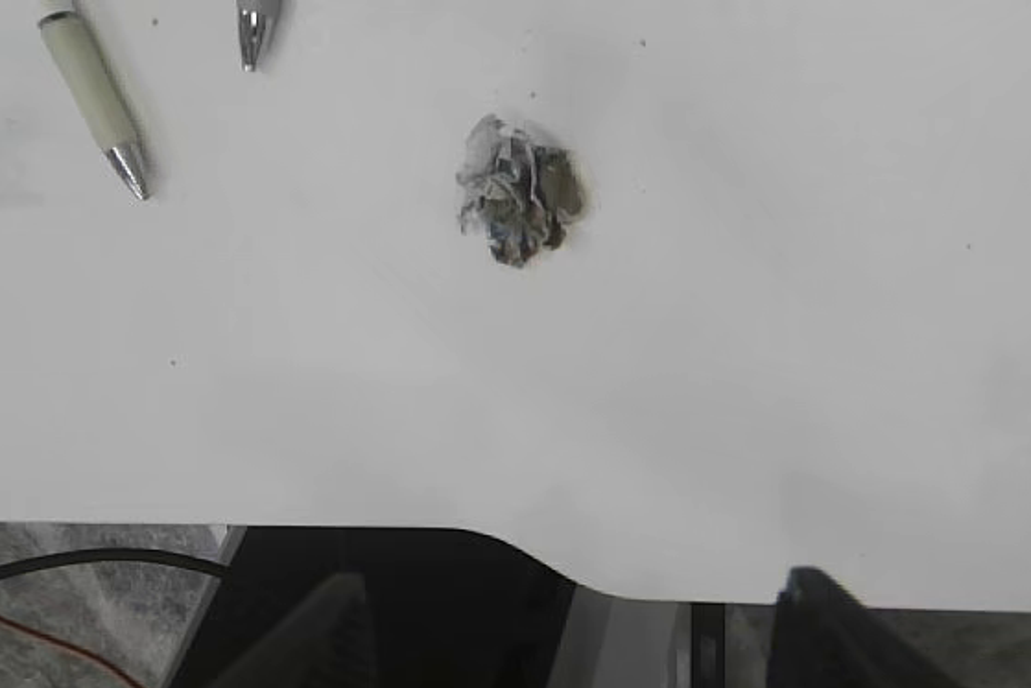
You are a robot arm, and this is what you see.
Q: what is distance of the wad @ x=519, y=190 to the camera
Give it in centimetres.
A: Depth: 24.5 centimetres.
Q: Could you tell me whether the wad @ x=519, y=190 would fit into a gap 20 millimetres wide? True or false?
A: false
